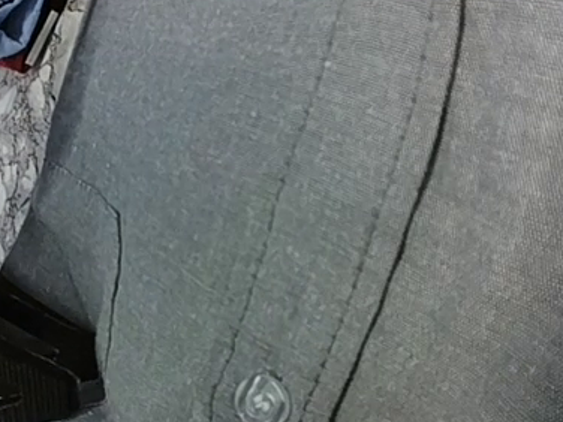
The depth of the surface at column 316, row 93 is 4.6 inches.
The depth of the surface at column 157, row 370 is 5.4 inches.
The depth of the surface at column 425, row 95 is 3.9 inches.
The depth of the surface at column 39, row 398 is 5.0 inches.
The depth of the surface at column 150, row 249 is 5.7 inches.
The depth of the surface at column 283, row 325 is 4.4 inches.
